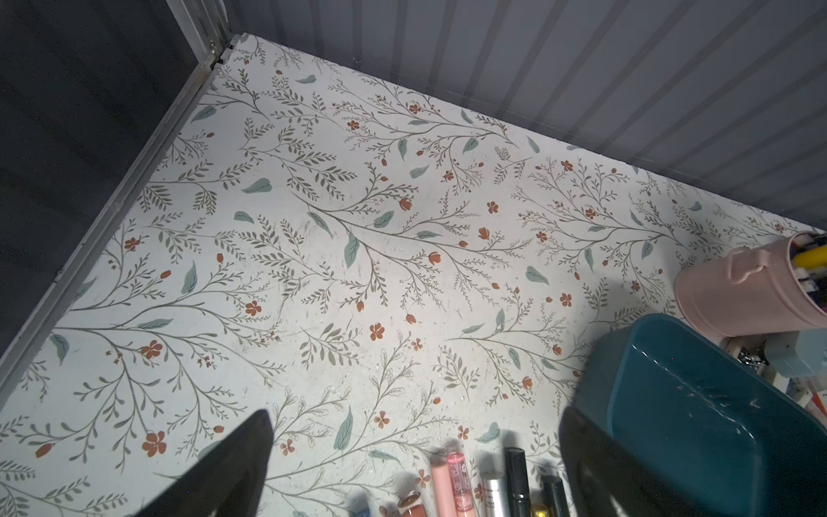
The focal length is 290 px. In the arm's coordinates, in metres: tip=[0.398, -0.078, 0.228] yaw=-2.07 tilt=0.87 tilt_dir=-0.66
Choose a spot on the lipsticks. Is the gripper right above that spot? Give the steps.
Lipsticks: at (457, 483)
Going straight down, the gripper lands at: (373, 396)
Offset right in the image ≈ 0.079 m
Offset up in the image ≈ -0.069 m
Image right, in the arm's axes = (cos(yaw), sin(yaw)) = (cos(-2.07), sin(-2.07)) = (-0.479, -0.878)
Image up, in the arm's axes = (-sin(yaw), cos(yaw)) = (0.878, -0.479)
Move = offset right · image right + offset up · image up = 0.079 · (-0.479, -0.878) + (-0.069) · (0.878, -0.479) = (-0.098, -0.036) m
New position = tip + move = (0.398, -0.078) + (-0.098, -0.036) = (0.300, -0.114) m
Length of the move = √((-0.098)² + (-0.036)²) = 0.104 m
Lined up (within 0.02 m)? 0.104 ≥ 0.02, so no
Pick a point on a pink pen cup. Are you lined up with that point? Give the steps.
Pink pen cup: at (738, 291)
Going straight down, the gripper lands at: (373, 396)
Offset right in the image ≈ 0.395 m
Offset up in the image ≈ 0.099 m
Image right, in the arm's axes = (cos(yaw), sin(yaw)) = (cos(-2.07), sin(-2.07)) = (-0.479, -0.878)
Image up, in the arm's axes = (-sin(yaw), cos(yaw)) = (0.878, -0.479)
Move = offset right · image right + offset up · image up = 0.395 · (-0.479, -0.878) + 0.099 · (0.878, -0.479) = (-0.102, -0.394) m
New position = tip + move = (0.398, -0.078) + (-0.102, -0.394) = (0.296, -0.472) m
Length of the move = √((-0.102)² + (-0.394)²) = 0.407 m
Lined up (within 0.02 m)? 0.407 ≥ 0.02, so no
